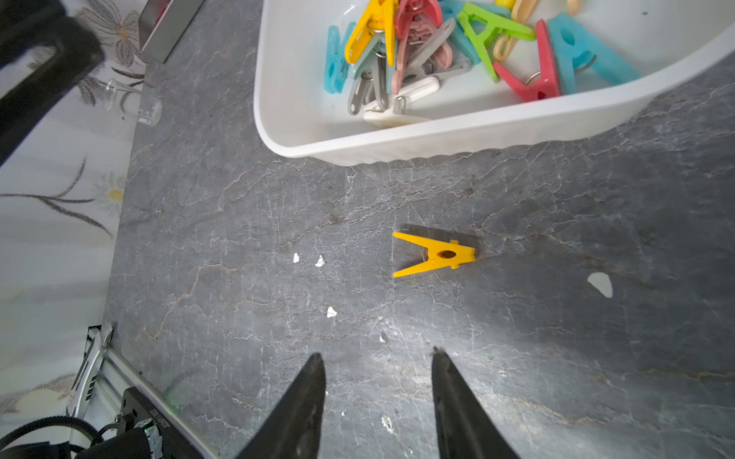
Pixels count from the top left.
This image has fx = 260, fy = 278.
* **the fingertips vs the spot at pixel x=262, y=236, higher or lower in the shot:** Lower
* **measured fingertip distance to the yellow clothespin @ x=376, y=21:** 0.18 metres
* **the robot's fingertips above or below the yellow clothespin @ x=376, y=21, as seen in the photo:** Below
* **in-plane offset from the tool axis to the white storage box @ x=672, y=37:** Right by 0.15 metres, up by 0.11 metres
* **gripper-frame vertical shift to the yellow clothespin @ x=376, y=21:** Up by 0.12 metres
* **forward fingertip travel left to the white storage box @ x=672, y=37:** 0.09 metres
